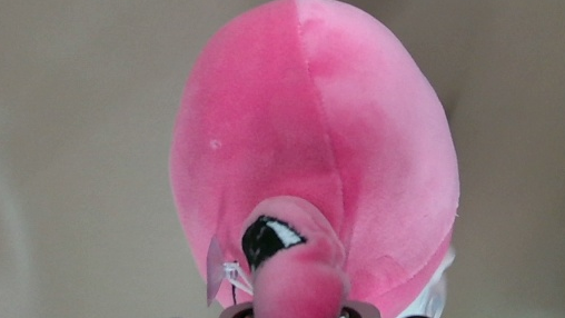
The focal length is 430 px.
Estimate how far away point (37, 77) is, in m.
0.420
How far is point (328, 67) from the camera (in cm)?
18.4
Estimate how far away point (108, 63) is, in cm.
42.2
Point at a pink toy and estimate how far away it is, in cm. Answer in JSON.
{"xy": [315, 162], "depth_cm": 17.8}
